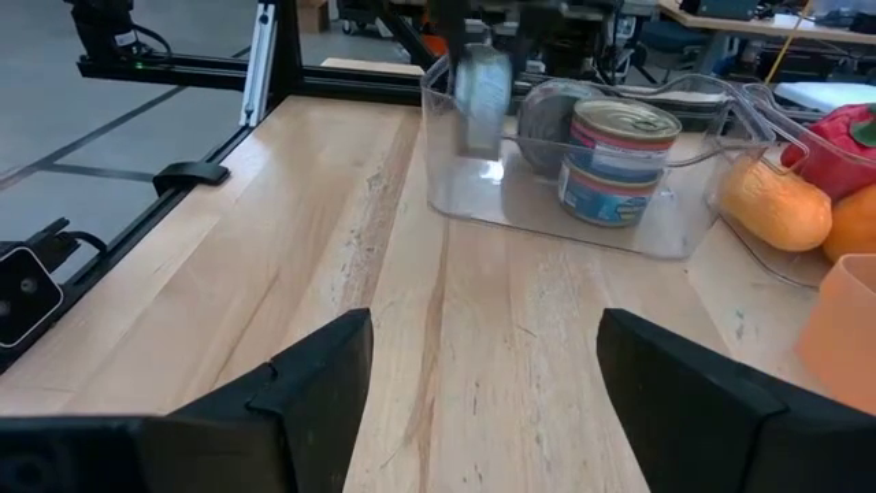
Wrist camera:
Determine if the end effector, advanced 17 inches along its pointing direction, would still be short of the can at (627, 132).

No.

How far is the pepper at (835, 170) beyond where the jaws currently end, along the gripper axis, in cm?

Something like 27.9 centimeters.

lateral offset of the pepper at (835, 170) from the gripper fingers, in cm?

32.5 centimeters to the right to line up with the pepper at (835, 170).

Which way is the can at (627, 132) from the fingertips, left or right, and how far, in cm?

Looks like 13.9 centimeters to the right.

